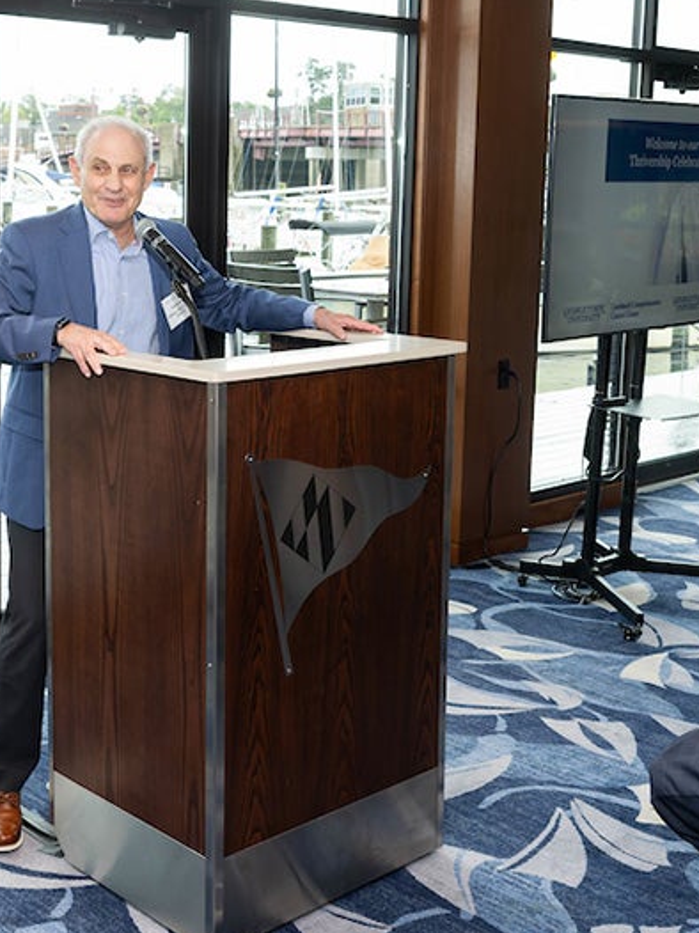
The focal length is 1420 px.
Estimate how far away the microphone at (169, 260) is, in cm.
312.5
